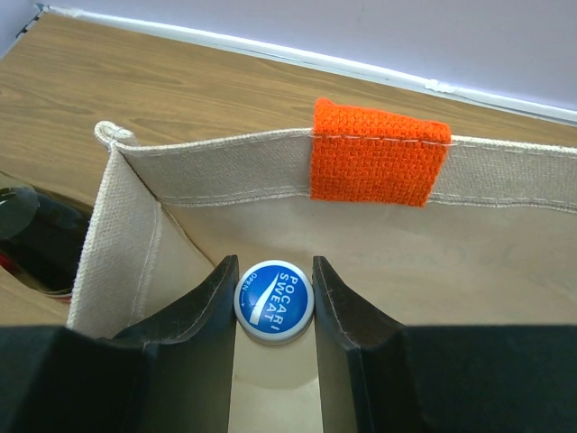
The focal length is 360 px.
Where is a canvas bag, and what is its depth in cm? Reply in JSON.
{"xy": [355, 189], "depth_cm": 11.8}
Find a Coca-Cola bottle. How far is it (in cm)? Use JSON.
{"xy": [42, 223], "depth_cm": 16.5}
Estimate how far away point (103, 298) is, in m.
0.09
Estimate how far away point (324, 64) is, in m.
0.47
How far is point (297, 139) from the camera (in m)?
0.10
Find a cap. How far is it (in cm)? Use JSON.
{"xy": [273, 293], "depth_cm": 12.6}
